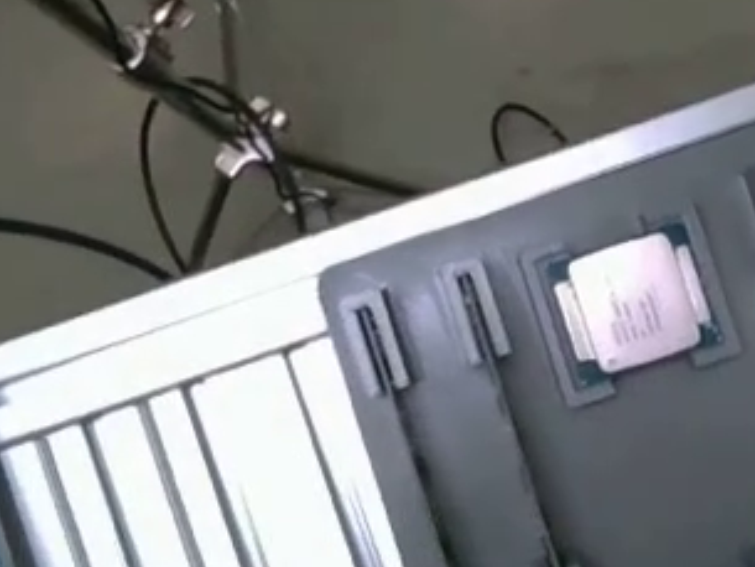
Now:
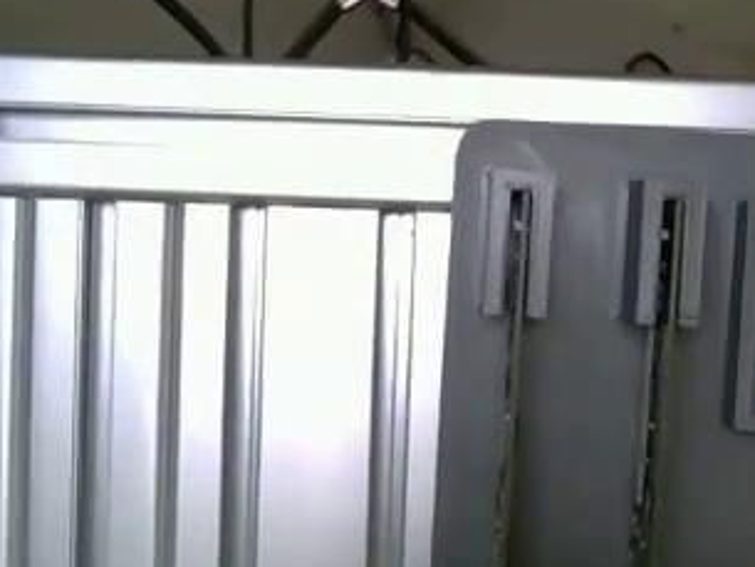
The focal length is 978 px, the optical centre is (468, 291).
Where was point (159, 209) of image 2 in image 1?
[132, 410]
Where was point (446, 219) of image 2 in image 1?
[328, 341]
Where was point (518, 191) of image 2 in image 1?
[358, 310]
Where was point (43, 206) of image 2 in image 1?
[53, 439]
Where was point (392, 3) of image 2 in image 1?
[269, 157]
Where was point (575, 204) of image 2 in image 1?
[409, 298]
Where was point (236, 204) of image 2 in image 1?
[183, 387]
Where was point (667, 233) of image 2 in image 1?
[468, 299]
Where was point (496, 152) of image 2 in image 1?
[343, 285]
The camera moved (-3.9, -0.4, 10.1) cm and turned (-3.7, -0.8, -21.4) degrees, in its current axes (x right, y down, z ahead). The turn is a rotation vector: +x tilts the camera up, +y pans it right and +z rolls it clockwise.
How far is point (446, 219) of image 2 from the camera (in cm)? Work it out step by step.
In image 1: (328, 341)
Lens distortion: small
With the camera's turn undone = (328, 341) rotated by (3.7, 0.8, 21.4) degrees = (345, 227)
Parallax in x = 345 - 446 = -101 px
Pixels from centre = 345 - 468 = -123 px
Depth = (focal length * move right - pixels from centre * move ahead) / parallax = (978 * (-3.9) - (-123) * 10.1) / (-101) = (-3814.2 - (-1242.3)) / (-101) = -2571.9 / (-101) = 25.5 cm
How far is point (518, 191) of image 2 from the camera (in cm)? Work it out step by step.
In image 1: (358, 310)
Lens distortion: small
With the camera's turn undone = (358, 310) rotated by (3.7, 0.8, 21.4) degrees = (384, 209)
Parallax in x = 384 - 518 = -134 px
Pixels from centre = 384 - 468 = -84 px
Depth = (focal length * move right - pixels from centre * move ahead) / parallax = (978 * (-3.9) - (-84) * 10.1) / (-134) = (-3814.2 - (-848.4)) / (-134) = -2965.8 / (-134) = 22.1 cm
